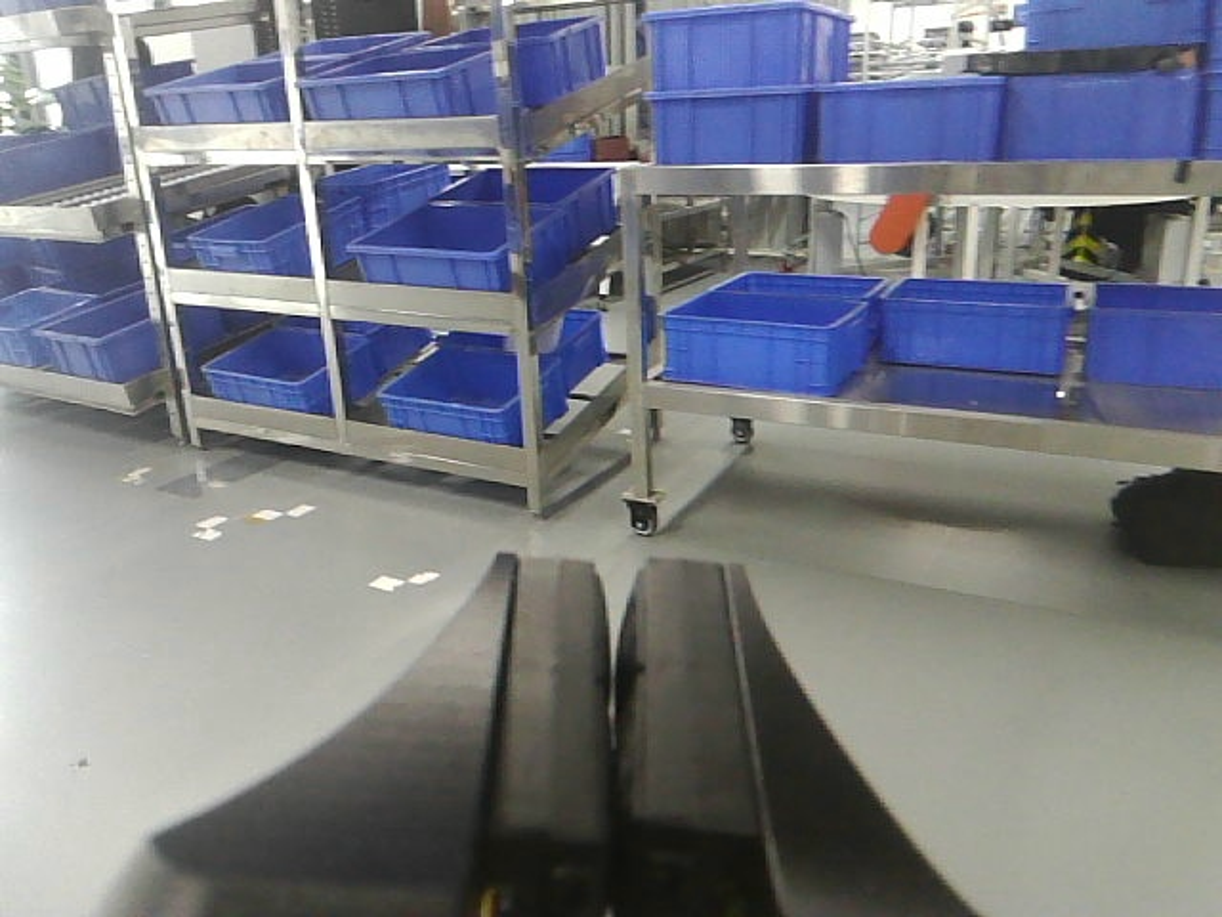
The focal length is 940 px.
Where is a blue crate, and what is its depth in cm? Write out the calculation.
Pixel: (902, 119)
Edges: (818, 119), (1001, 119)
Apparent size = 1001 - 818 = 183 px
Physical size ≈ 33.3 cm
Depth = focal length · physical size / apparent size = 940 · 33.3 / 183 = 171.0 cm
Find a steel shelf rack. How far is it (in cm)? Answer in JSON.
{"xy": [1100, 421], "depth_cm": 176.3}
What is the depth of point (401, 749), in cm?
7.5
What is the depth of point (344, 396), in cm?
253.1
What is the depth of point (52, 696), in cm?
167.9
